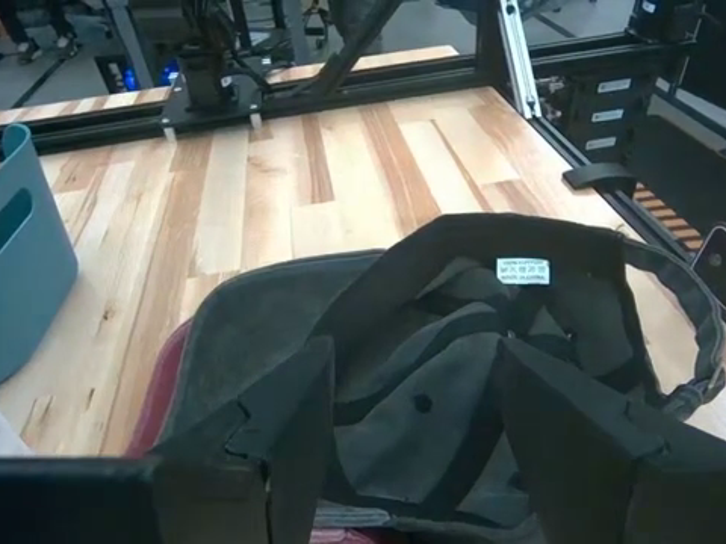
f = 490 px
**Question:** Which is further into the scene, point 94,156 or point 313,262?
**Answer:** point 94,156

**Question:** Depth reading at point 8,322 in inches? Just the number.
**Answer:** 12.7

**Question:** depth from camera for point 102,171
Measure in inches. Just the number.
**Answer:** 22.4

